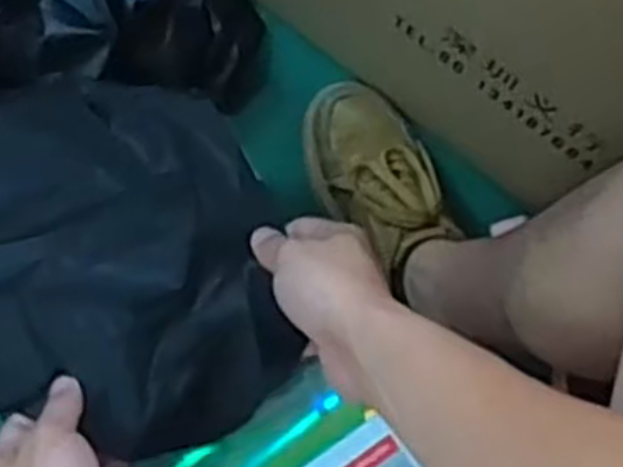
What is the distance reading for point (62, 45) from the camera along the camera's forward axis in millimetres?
801

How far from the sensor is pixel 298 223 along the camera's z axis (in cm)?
62.2

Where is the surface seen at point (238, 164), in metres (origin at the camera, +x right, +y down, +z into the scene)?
(-0.047, -0.045, 0.639)

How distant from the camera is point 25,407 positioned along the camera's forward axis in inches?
25.64

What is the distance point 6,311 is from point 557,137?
0.411m

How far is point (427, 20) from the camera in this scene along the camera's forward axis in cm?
73.7

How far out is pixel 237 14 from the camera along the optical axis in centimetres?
91.5

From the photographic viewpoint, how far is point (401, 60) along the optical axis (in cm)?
82.1

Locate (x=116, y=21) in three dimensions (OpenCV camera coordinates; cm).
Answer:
(-16.4, -17.9, 83.1)

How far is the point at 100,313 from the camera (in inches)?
25.78

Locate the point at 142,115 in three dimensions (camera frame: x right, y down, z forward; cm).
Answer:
(-11.2, -7.8, 65.3)

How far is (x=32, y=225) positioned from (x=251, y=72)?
32.2 cm

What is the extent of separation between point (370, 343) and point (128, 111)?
25.6 cm

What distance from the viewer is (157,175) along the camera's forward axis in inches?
25.66

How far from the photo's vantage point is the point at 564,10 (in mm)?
663
